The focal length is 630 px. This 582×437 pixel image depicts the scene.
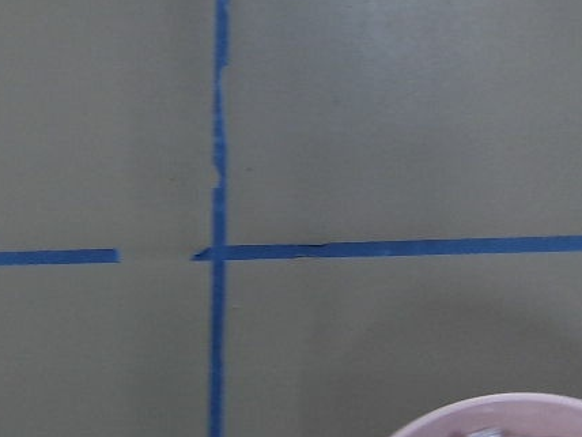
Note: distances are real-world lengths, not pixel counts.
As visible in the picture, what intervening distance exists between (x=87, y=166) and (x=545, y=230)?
0.316 meters

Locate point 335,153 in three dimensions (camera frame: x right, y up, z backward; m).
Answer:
(0.030, 0.044, -0.432)

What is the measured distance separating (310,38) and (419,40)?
0.242 ft

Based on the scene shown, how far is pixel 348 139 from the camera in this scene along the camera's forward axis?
17.01 inches

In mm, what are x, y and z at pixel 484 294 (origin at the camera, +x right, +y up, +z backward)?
(125, -49, -410)

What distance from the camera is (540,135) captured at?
1.377ft

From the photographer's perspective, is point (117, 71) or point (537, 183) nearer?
point (537, 183)

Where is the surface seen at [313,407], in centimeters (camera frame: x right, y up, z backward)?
(1.5, -12.5, -41.1)

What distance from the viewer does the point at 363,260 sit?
16.56 inches

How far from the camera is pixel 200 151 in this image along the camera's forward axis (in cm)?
44.3

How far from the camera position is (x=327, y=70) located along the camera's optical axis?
440 millimetres

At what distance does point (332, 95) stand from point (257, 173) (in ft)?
0.241

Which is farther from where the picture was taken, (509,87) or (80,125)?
(80,125)

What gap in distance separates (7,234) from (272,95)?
0.216m

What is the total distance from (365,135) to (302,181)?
5.2 cm

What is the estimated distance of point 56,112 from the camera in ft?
1.506

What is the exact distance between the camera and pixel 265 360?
0.419m

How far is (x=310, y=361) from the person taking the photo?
41.6 cm

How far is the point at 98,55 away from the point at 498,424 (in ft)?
1.204

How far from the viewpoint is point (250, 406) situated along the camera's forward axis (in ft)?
1.364
